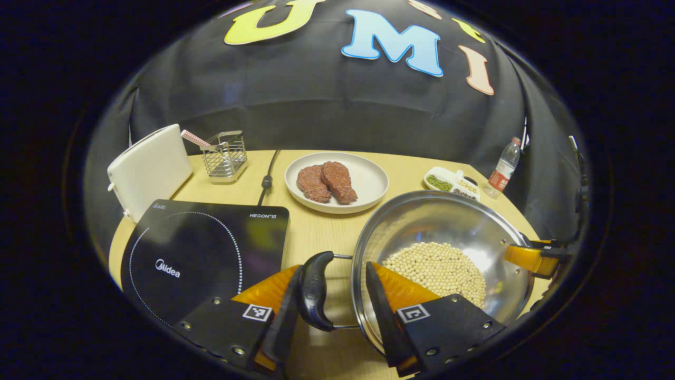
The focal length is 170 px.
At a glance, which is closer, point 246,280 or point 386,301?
point 386,301

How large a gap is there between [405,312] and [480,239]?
0.244m

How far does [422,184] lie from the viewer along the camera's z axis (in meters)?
0.389

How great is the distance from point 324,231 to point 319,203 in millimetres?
50

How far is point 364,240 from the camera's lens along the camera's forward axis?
0.152 meters

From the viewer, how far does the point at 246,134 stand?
46.8cm

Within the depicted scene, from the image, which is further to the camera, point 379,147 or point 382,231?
point 379,147

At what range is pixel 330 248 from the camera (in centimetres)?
23.2

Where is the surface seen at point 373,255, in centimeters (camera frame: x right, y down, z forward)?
(4.1, 8.3, 18.7)

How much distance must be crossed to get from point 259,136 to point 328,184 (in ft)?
1.158

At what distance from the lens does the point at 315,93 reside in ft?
1.362

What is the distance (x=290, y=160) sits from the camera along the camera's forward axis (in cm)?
44.9

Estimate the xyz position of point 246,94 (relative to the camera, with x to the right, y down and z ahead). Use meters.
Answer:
(-0.286, -0.348, 0.374)

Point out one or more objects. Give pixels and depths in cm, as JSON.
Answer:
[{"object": "glossy black induction cooktop", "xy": [205, 253], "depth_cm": 13.7}, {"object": "round soybeans", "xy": [437, 269], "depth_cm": 18.7}, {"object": "desk", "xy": [316, 231], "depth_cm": 25.6}]

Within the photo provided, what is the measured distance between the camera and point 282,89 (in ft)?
1.280

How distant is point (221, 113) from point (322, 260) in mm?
582

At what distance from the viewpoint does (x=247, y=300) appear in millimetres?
75

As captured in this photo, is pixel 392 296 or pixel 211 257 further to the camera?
pixel 211 257
